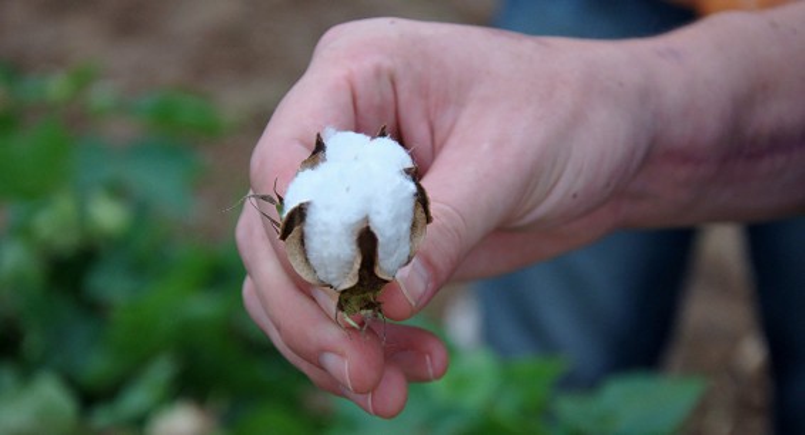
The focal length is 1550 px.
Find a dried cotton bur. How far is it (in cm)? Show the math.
Location: (353, 218)
Edges: (340, 323), (360, 134)
Span in the image = √((360 - 340)² + (323 - 134)²) = 190 px
Physical span ≈ 5.6 cm
Distance from the camera = focal length · physical span / span in the image = 1550 · 5.6 / 190 = 45.7 cm
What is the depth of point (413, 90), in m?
0.560
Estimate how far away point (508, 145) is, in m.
0.531
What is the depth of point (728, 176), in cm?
62.6
